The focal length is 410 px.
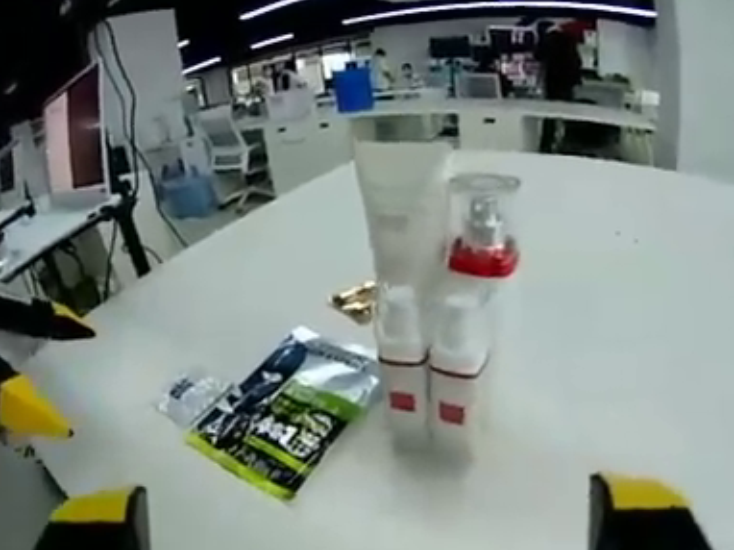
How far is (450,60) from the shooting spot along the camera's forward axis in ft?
14.538

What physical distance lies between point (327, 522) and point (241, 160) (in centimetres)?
339.7

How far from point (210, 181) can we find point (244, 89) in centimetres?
250.3

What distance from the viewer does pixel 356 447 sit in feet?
0.854

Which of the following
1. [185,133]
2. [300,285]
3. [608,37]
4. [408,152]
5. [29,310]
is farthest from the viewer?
[608,37]

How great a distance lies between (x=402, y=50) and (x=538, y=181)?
523.2 cm

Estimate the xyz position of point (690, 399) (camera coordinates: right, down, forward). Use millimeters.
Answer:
(260, 93, 234)

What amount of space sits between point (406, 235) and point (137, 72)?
15.496 feet

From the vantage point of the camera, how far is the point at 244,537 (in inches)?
7.90

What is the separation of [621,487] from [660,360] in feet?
0.909

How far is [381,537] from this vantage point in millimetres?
195

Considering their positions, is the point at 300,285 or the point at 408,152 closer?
the point at 408,152

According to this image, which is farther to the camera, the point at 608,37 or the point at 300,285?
the point at 608,37

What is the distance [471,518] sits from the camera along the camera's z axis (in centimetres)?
19.8

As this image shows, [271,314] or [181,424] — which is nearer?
[181,424]

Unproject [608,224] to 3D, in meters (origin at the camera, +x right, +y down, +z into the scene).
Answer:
(0.374, -0.086, 0.546)

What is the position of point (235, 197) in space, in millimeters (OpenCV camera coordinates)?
(-1178, -713, 3456)

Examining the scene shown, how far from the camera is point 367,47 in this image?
509.2cm

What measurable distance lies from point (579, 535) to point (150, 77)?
4919 mm

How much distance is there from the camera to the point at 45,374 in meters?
0.379

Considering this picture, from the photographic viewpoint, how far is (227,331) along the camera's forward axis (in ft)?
1.362

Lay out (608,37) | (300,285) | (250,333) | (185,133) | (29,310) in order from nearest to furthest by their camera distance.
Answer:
1. (29,310)
2. (250,333)
3. (300,285)
4. (185,133)
5. (608,37)

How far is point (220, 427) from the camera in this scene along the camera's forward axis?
285mm
